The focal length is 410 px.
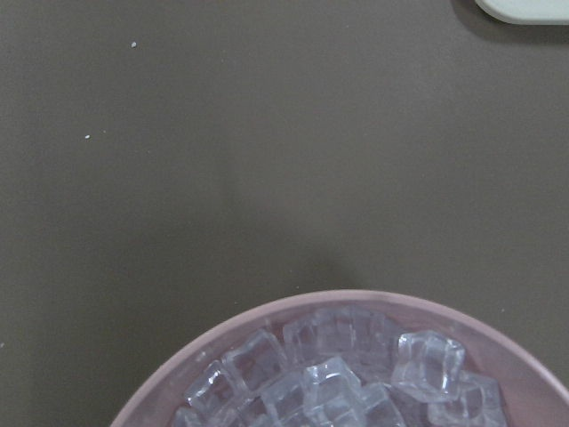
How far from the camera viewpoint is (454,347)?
7.22 inches

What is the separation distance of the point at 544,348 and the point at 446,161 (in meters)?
0.125

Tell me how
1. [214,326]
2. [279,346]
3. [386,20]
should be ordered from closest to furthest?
1. [279,346]
2. [214,326]
3. [386,20]

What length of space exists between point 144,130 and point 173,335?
0.407 ft

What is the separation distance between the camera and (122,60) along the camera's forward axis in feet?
0.839

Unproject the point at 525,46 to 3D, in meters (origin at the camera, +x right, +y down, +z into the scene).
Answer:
(0.155, -0.109, 0.264)

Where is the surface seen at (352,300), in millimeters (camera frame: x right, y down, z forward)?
(31, 39, 190)

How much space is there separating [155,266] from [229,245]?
45mm

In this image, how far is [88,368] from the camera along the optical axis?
237 millimetres

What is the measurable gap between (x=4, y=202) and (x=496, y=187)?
298 mm

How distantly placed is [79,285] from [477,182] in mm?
247

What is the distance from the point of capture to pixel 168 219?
247 millimetres

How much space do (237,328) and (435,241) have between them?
0.424 ft

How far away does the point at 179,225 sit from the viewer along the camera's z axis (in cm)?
24.7

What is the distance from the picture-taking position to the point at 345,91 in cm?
25.8

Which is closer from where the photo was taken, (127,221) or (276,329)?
(276,329)

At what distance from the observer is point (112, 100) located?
0.253 m

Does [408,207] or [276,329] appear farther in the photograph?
[408,207]

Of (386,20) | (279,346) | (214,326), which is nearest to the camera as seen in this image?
(279,346)

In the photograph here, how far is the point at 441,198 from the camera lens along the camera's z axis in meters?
0.252

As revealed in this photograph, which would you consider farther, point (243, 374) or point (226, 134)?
point (226, 134)

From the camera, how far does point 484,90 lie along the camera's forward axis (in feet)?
0.854

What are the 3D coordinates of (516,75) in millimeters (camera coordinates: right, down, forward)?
(147, -89, 262)
